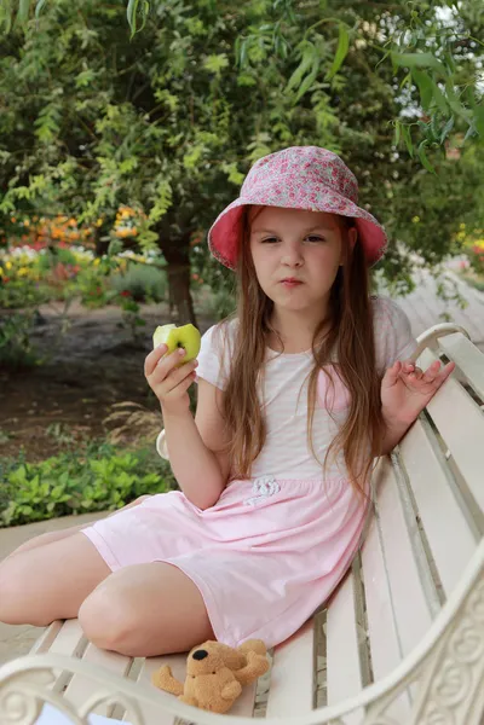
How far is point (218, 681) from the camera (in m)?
1.802
